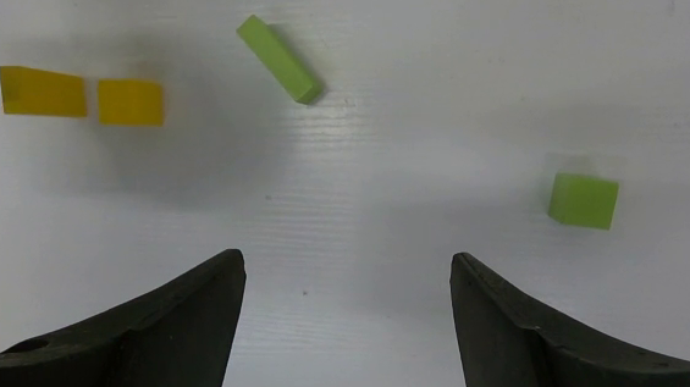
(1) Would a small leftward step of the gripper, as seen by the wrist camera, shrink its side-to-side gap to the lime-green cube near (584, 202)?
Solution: no
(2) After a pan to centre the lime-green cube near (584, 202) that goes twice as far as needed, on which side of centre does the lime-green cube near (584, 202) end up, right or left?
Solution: left
